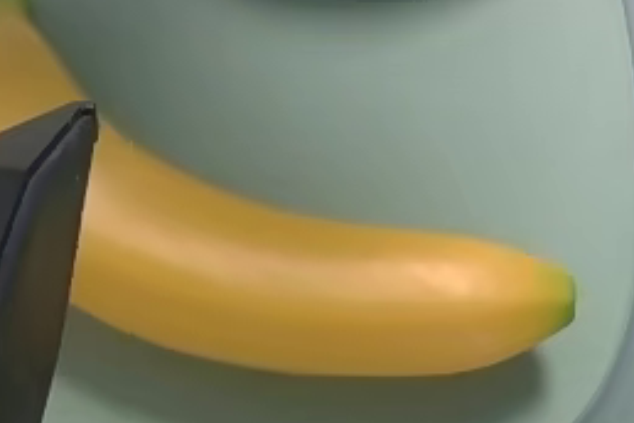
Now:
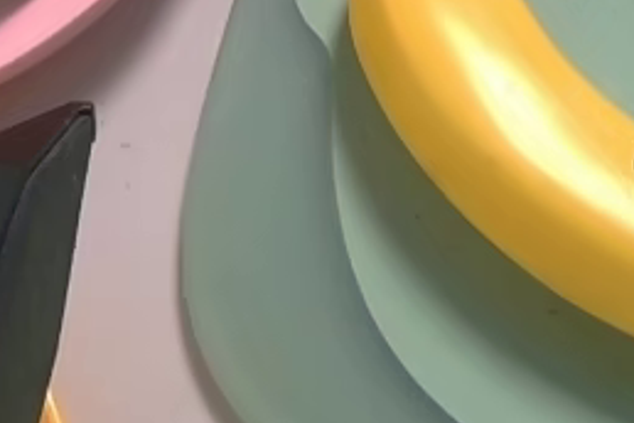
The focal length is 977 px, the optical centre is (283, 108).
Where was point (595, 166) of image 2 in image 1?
[144, 222]
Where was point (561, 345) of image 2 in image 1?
[164, 388]
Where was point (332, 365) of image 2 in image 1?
out of view
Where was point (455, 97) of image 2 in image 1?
hidden
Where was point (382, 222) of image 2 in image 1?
out of view
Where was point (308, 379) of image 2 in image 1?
out of view
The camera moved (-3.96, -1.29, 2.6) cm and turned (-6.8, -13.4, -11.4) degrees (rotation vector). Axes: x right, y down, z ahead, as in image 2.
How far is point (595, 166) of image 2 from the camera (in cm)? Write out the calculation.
Same point in image 1: (144, 222)
Lens distortion: small
Without the rotation = (144, 222) rotated by (6.8, 13.4, 11.4) degrees = (365, 99)
Parallax in x = 365 - 595 = -230 px
Pixels from centre = 365 - 283 = 82 px
Depth = (focal length * move right - pixels from centre * move ahead) / parallax = (977 * (-3.96) - 82 * 2.6) / (-230) = (-3868.92 - 213.2) / (-230) = -4082.12 / (-230) = 17.7 cm
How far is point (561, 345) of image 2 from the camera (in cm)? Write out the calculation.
Same point in image 1: (164, 388)
Lens distortion: small
Without the rotation = (164, 388) rotated by (6.8, 13.4, 11.4) degrees = (352, 259)
Parallax in x = 352 - 561 = -209 px
Pixels from centre = 352 - 283 = 69 px
Depth = (focal length * move right - pixels from centre * move ahead) / parallax = (977 * (-3.96) - 69 * 2.6) / (-209) = (-3868.92 - 179.4) / (-209) = -4048.32 / (-209) = 19.4 cm
